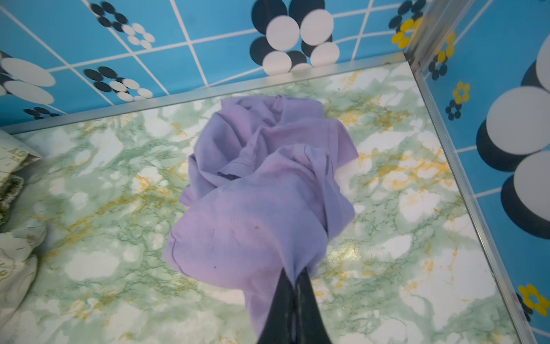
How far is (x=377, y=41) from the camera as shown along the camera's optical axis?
1.148ft

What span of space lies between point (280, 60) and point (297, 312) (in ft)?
1.231

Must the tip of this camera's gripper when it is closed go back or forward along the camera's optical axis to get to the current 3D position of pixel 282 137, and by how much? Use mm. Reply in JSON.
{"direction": "forward", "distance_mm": 160}

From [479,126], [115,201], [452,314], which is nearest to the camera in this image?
[452,314]

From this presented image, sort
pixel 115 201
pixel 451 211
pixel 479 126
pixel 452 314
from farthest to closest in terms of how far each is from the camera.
pixel 115 201 → pixel 479 126 → pixel 451 211 → pixel 452 314

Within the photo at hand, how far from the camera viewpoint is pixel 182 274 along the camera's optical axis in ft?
0.889

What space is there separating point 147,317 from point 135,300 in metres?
0.029

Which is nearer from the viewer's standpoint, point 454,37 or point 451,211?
point 451,211

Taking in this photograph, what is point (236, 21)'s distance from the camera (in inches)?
11.35

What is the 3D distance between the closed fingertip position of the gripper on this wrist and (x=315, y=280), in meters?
0.188

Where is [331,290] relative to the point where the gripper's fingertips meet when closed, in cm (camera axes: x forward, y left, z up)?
(15.6, -5.5, -10.1)

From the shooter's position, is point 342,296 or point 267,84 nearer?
point 342,296

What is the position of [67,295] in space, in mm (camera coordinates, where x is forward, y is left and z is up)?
(276, 320, -173)

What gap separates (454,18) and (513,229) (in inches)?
11.84

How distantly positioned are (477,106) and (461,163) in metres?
0.089

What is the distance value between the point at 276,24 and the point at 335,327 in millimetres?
409

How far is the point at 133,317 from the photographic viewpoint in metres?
0.261

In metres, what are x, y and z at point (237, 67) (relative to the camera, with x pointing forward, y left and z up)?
(0.360, 0.099, 0.175)

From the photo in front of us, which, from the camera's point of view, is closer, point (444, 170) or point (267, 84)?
point (444, 170)

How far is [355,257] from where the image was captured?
0.260m

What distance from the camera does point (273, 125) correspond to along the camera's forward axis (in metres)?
0.278

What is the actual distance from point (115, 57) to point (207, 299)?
1.257 ft

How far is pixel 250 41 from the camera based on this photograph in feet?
1.046

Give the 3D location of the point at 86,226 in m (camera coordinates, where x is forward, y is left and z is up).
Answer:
(0.304, 0.323, -0.089)

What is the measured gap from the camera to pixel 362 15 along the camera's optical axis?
1.000ft

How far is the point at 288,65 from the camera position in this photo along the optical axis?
37.3 cm

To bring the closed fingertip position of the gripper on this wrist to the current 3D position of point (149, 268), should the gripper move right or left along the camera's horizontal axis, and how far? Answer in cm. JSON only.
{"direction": "left", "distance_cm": 20.4}
